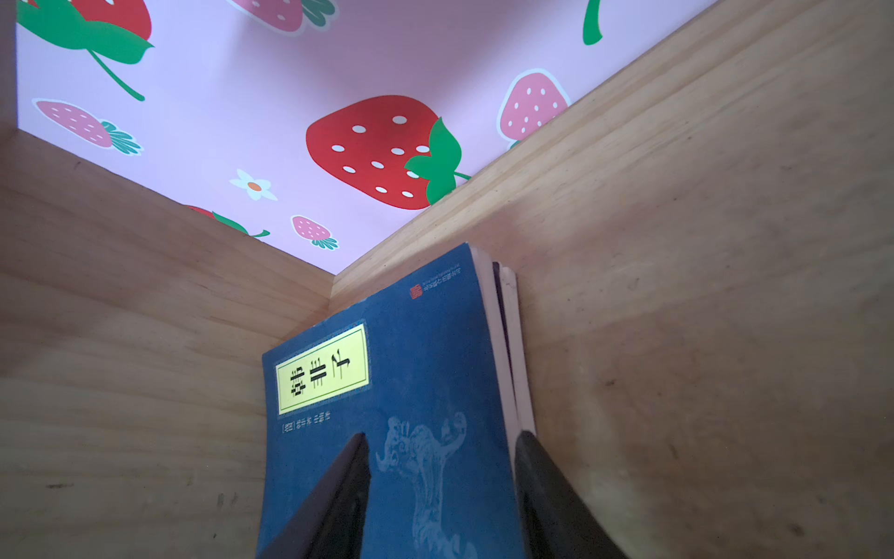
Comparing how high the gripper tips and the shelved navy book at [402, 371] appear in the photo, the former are lower.
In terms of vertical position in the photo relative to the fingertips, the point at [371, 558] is further down.
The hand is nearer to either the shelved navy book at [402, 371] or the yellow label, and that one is the shelved navy book.
